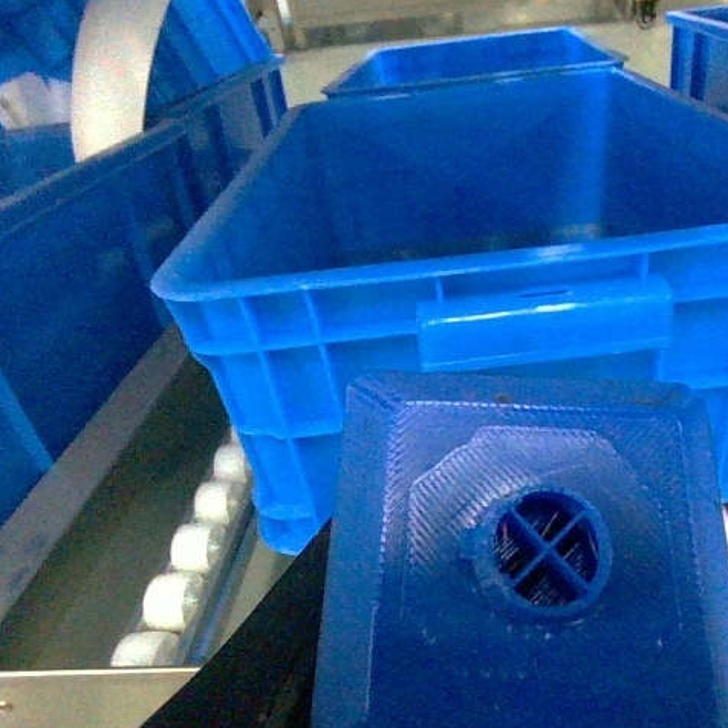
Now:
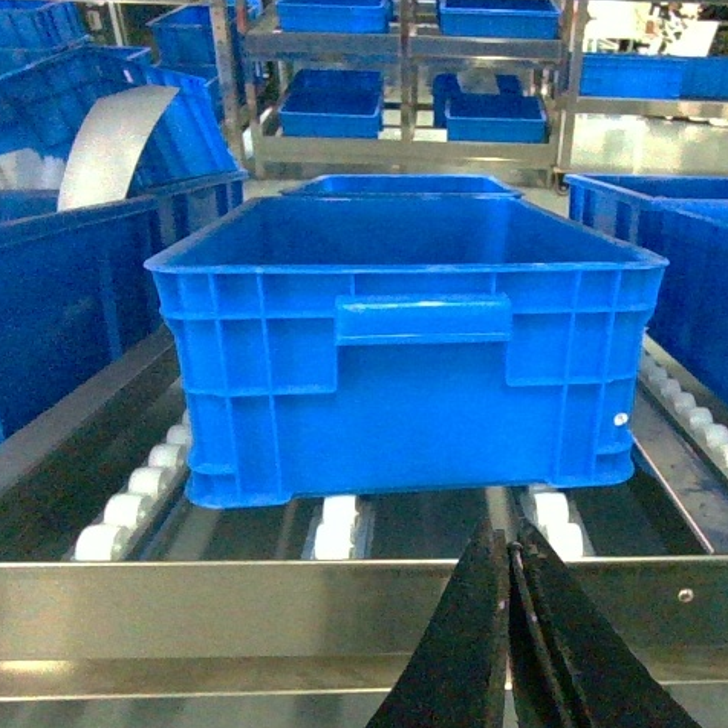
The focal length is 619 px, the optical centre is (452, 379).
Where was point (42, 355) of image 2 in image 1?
[78, 350]
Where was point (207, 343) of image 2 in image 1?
[252, 378]
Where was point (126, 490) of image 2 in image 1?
[192, 517]
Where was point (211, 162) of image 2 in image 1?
[241, 53]
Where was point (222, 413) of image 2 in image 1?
[285, 454]
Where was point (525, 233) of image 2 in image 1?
[639, 125]
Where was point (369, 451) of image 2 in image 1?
hidden
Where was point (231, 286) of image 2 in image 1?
[272, 306]
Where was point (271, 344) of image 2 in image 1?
[335, 372]
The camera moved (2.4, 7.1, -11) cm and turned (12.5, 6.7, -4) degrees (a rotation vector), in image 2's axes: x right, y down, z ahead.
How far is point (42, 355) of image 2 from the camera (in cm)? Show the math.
In image 1: (78, 350)
Lens distortion: small
Without the rotation = (78, 350) rotated by (-12.5, -6.7, 4) degrees = (-35, 458)
Shift in y = 458 - 355 = 103 px
Pixels from centre = 458 - 379 = 79 px
Depth = (focal length · move down - pixels from centre · move ahead) / shift = (619 · 7.1 - 79 · (-11)) / 103 = (4394.9 - (-869)) / 103 = 5263.9 / 103 = 51.1 cm
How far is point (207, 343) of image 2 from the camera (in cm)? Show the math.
In image 1: (252, 378)
Lens distortion: small
Without the rotation = (252, 378) rotated by (-12.5, -6.7, 4) degrees = (159, 501)
Shift in y = 501 - 343 = 158 px
Pixels from centre = 501 - 379 = 122 px
Depth = (focal length · move down - pixels from centre · move ahead) / shift = (619 · 7.1 - 122 · (-11)) / 158 = (4394.9 - (-1342)) / 158 = 5736.9 / 158 = 36.3 cm
